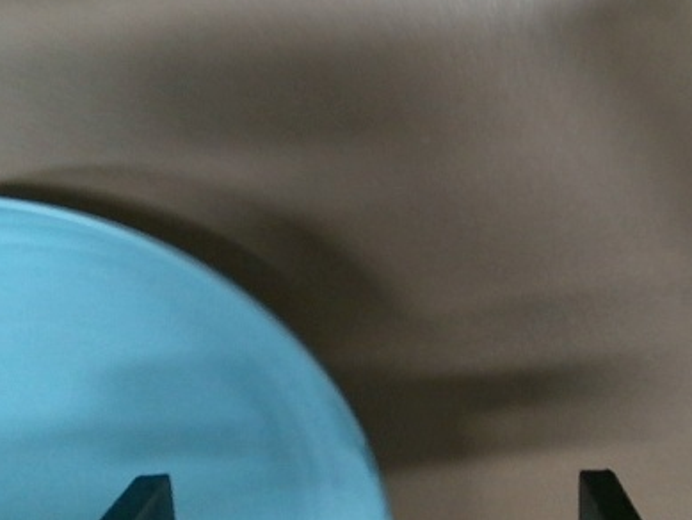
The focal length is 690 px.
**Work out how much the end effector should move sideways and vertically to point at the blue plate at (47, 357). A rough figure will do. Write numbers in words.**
Left: nine centimetres, up: two centimetres

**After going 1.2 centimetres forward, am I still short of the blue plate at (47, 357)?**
Yes

